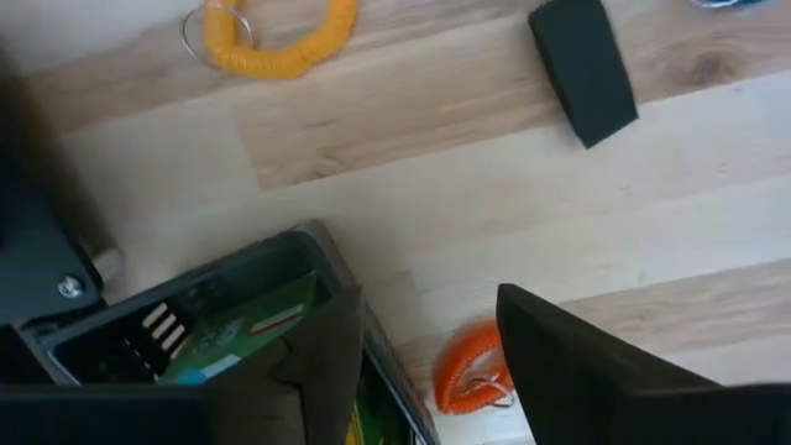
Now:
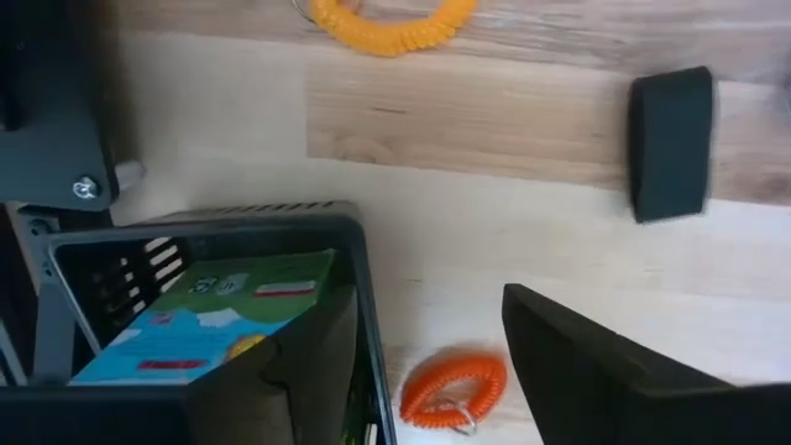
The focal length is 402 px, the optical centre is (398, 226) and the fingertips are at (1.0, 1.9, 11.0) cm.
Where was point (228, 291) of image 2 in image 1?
[227, 339]
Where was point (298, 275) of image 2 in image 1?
[286, 303]
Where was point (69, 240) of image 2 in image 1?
[61, 336]
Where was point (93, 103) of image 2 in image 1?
[52, 207]
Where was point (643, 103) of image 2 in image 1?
[541, 36]
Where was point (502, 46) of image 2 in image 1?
[399, 29]
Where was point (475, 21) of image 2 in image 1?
[365, 16]
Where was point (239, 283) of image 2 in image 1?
[236, 329]
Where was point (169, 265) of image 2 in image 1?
[173, 333]
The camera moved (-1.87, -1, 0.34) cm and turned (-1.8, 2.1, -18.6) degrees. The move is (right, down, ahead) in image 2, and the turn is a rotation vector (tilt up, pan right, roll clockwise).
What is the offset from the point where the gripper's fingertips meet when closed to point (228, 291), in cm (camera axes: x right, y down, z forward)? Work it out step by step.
In image 1: (227, 339)
Lens distortion: small
With the camera's turn undone = (227, 339) rotated by (1.8, -2.1, 18.6) degrees = (185, 264)
Parallax in x = 185 - 228 = -43 px
Pixels from centre = 185 - 398 = -213 px
Depth = (focal length · move right - pixels from centre · move ahead) / parallax = (402 · (-1.87) - (-213) · 0.34) / (-43) = (-751.74 - (-72.42)) / (-43) = -679.32 / (-43) = 15.8 cm
Right of the camera = (x - centre x) · depth / focal length = (228 - 398) · 15.8 / 402 = -6.7 cm
Down from the camera = (y - centre y) · depth / focal length = (291 - 226) · 15.8 / 402 = 2.6 cm
Offset = (right, down, depth) - fingertips = (-6.7, 2.6, 15.8) - (1.0, 1.9, 11.0) = (-7.7, 0.7, 4.8) cm
If I closed now, would that point be between the fingertips? no
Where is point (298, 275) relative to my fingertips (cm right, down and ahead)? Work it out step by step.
In image 1: (286, 303)
Lens distortion: small
With the camera's turn undone = (286, 303) rotated by (1.8, -2.1, 18.6) degrees = (254, 249)
Parallax in x = 254 - 298 = -44 px
Pixels from centre = 254 - 398 = -144 px
Depth = (focal length · move right - pixels from centre · move ahead) / parallax = (402 · (-1.87) - (-144) · 0.34) / (-44) = (-751.74 - (-48.96)) / (-44) = -702.78 / (-44) = 16.0 cm
Right of the camera = (x - centre x) · depth / focal length = (298 - 398) · 16.0 / 402 = -4.0 cm
Down from the camera = (y - centre y) · depth / focal length = (275 - 226) · 16.0 / 402 = 2.0 cm
Offset = (right, down, depth) - fingertips = (-4.0, 2.0, 16.0) - (1.0, 1.9, 11.0) = (-5.0, 0.1, 5.0) cm
If I closed now, would that point be between the fingertips? no
